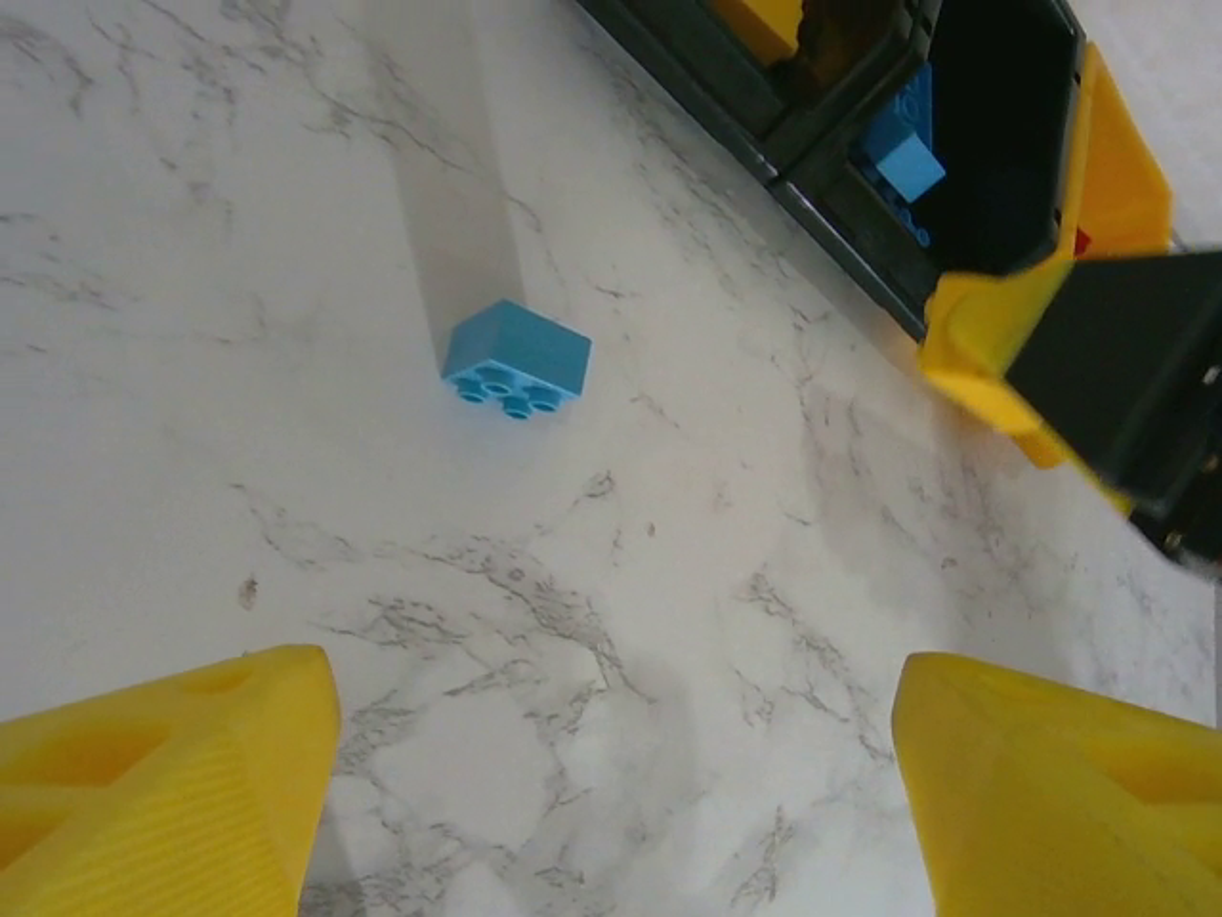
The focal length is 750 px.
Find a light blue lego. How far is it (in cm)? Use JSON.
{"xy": [516, 358], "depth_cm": 20.9}
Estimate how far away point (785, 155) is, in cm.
28.4
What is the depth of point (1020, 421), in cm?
26.6
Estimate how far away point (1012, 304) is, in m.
0.201
